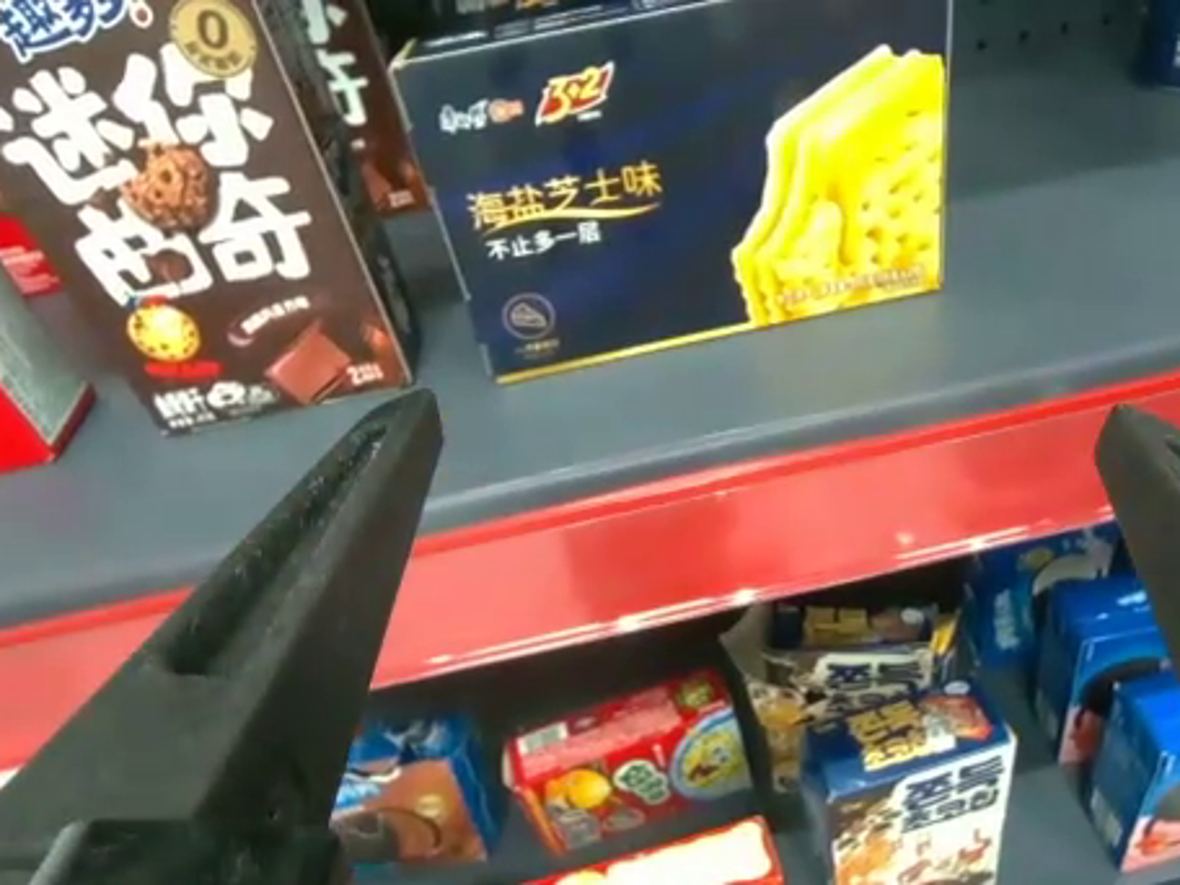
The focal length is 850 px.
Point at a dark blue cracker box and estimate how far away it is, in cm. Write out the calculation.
Position in the image: (681, 151)
Endpoints: (440, 216), (947, 110)
Span in pixels = √((947 - 440)² + (216 - 110)²) = 518 px
True span ≈ 15.3 cm
Distance = focal length × true span / span in pixels = 850 × 15.3 / 518 = 25.1 cm
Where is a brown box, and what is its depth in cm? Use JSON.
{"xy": [141, 107], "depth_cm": 22.1}
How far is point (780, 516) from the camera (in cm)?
24.5
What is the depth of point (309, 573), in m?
0.089
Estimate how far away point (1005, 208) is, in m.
0.347
